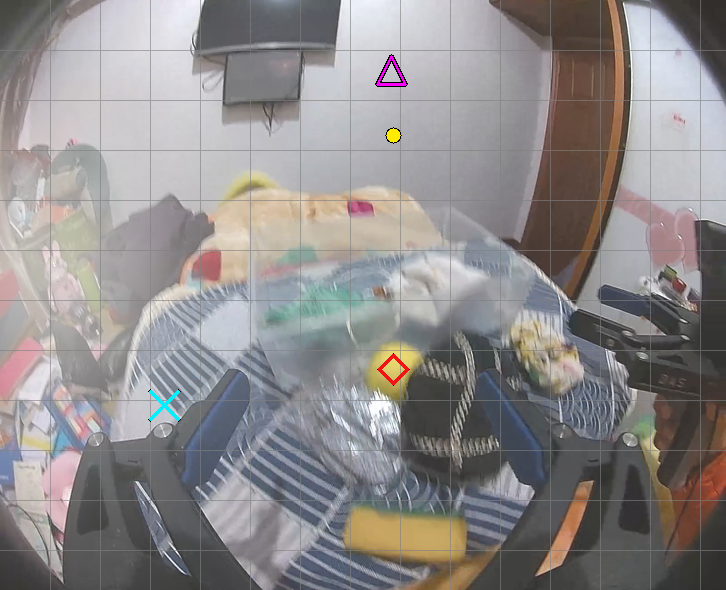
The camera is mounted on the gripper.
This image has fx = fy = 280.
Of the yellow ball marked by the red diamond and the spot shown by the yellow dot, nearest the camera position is the yellow ball marked by the red diamond.
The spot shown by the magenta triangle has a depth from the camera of 121.6 cm.
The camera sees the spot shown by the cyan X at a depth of 18.8 cm.
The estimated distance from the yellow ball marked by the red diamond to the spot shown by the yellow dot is 162.0 cm.
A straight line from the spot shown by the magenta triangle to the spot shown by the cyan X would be 175.4 cm long.
